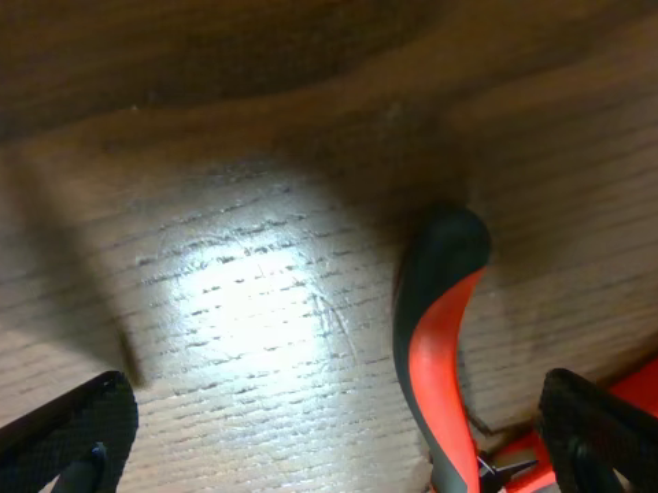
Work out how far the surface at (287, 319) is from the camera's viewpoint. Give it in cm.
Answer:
Looks like 9.5 cm.
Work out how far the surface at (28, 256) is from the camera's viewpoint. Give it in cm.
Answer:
Looks like 8.4 cm.
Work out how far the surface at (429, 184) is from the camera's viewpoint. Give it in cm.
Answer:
Looks like 8.3 cm.
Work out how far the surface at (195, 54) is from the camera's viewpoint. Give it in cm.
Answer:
Looks like 6.9 cm.
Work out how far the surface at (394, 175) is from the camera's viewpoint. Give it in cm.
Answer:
Looks like 8.1 cm.
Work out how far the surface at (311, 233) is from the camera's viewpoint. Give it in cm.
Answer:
Looks like 8.6 cm.
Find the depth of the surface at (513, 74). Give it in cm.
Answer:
Roughly 7.4 cm.
